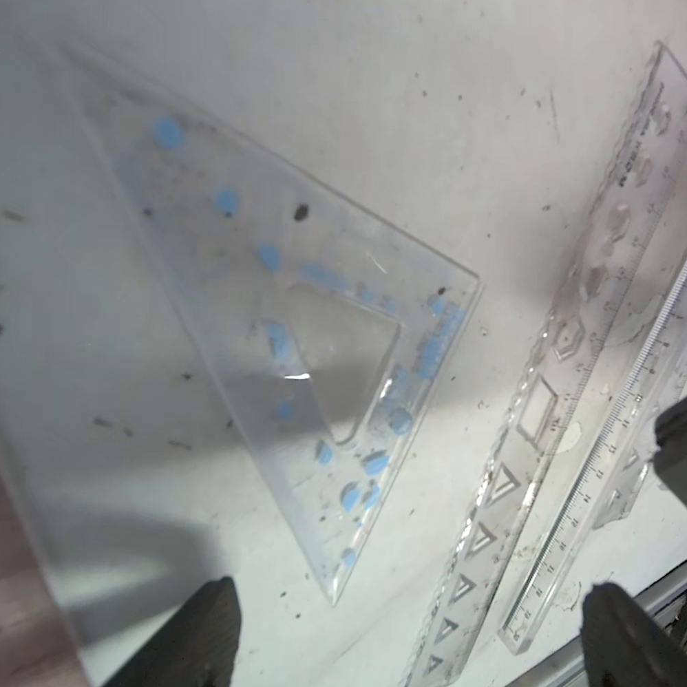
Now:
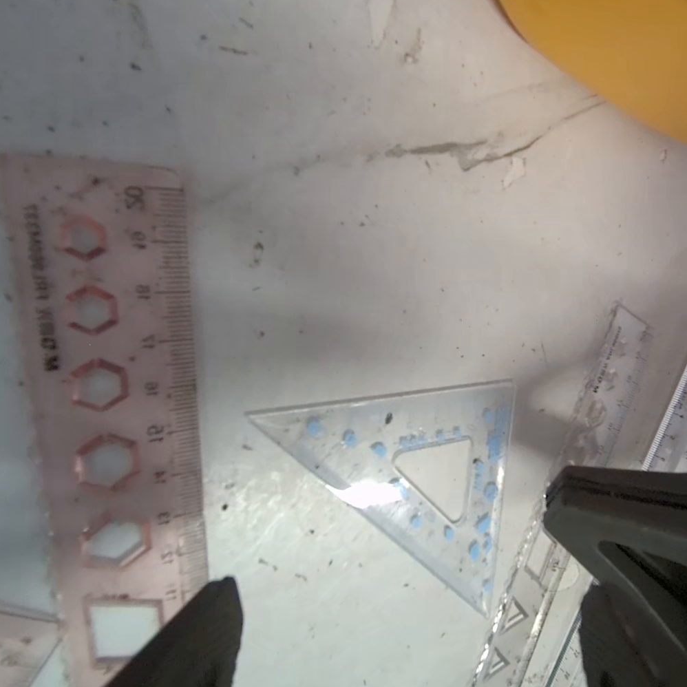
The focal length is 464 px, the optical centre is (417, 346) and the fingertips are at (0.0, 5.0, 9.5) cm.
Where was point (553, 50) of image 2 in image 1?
out of view
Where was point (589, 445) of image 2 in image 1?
[603, 268]
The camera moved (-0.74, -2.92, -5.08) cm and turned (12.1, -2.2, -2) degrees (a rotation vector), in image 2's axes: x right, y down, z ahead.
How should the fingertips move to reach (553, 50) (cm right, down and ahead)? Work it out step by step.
In image 1: out of view, so can't triangulate
Depth ~ 12.7 cm
Right of the camera ~ 3.7 cm
Down from the camera ~ -7.6 cm
From the fingertips = (right, down, depth) - fingertips = (3.7, -7.6, 12.7) - (0.0, 5.0, 9.5) = (3.7, -12.6, 3.2) cm
Is that point where the fingertips would close? no
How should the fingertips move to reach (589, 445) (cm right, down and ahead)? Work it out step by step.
In image 1: (603, 268)
Lens distortion: small, but non-square pixels can throw off triangulation
Depth ~ 19.3 cm
Right of the camera ~ 7.2 cm
Down from the camera ~ 3.9 cm
From the fingertips = (right, down, depth) - fingertips = (7.2, 3.9, 19.3) - (0.0, 5.0, 9.5) = (7.2, -1.1, 9.8) cm
Is that point where the fingertips would close? no
